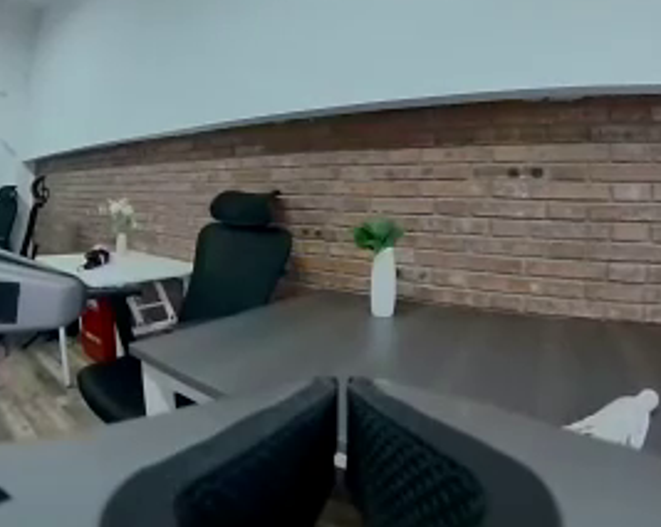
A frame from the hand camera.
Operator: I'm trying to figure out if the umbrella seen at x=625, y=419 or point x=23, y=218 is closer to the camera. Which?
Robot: umbrella seen at x=625, y=419
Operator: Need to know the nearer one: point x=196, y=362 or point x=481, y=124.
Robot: point x=196, y=362
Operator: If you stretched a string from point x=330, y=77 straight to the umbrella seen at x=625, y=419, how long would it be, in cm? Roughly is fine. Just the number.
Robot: 129
